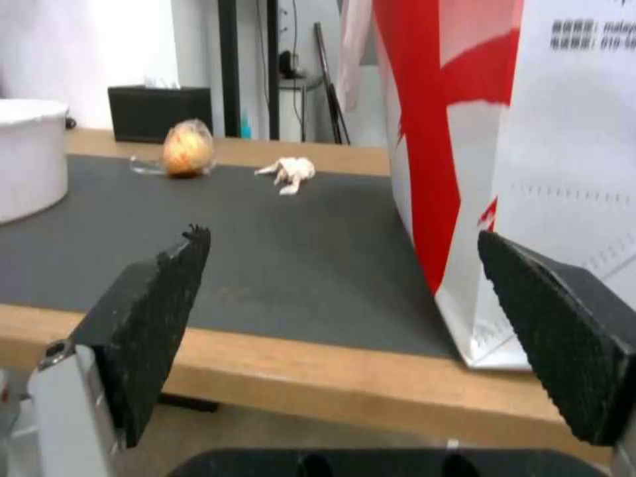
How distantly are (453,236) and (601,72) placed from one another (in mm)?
107

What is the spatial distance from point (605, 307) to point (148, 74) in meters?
1.001

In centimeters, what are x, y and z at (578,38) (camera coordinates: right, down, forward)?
(14.3, -8.2, 17.7)

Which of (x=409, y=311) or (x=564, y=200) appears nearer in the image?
(x=564, y=200)

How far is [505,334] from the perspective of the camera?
227 millimetres

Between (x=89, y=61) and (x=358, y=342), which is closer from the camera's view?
(x=358, y=342)

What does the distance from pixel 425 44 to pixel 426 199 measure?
0.086 meters

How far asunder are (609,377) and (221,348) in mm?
235

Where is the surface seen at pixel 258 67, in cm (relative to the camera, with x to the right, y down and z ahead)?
(-29.0, -60.9, 154.0)

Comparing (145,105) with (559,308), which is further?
(145,105)

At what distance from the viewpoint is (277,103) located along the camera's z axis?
151.7 cm

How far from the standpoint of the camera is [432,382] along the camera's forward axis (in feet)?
0.783

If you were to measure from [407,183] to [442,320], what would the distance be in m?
0.097

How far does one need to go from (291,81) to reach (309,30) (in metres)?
1.058

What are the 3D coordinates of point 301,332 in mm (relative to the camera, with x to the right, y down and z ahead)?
(-14, 59, 270)

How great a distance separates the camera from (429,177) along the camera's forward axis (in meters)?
0.248

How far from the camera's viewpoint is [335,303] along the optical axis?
0.300 metres

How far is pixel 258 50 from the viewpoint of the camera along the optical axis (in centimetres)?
151.9

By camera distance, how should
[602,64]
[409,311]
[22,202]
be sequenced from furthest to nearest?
[22,202]
[409,311]
[602,64]

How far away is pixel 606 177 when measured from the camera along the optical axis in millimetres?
193

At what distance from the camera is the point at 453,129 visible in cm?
21.8

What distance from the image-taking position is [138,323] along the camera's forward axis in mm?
80

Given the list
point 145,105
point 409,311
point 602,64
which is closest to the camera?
point 602,64
